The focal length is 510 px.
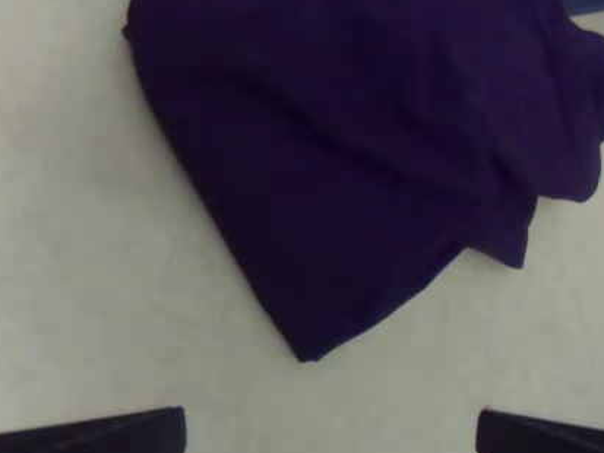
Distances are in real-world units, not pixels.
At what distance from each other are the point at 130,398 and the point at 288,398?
82mm

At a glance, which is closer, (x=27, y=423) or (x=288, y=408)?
(x=27, y=423)

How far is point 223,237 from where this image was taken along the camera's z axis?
24.7cm

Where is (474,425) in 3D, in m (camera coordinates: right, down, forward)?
(0.114, 0.130, 0.301)

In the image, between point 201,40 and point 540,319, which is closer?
point 201,40

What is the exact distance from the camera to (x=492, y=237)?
307 mm

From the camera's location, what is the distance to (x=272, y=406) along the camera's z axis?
24.7 cm

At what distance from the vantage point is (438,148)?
0.871 feet

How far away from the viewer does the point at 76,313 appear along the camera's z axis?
0.702 ft

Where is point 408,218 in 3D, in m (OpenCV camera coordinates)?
(0.058, -0.005, 0.271)

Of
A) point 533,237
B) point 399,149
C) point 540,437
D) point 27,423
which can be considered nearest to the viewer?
point 540,437

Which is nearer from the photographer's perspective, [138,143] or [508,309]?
[138,143]

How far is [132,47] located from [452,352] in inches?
10.02

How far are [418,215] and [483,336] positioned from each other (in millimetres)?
103

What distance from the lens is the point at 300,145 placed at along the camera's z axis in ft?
0.820

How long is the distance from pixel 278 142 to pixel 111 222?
89mm

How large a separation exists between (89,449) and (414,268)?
0.229 metres

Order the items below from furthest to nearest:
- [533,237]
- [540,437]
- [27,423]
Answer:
[533,237] > [27,423] > [540,437]

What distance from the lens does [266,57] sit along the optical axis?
23.5cm

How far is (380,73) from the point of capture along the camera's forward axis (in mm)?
253

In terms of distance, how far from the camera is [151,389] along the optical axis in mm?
223

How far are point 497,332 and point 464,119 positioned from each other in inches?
5.92

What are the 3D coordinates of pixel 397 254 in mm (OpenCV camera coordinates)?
(51, 15, 266)
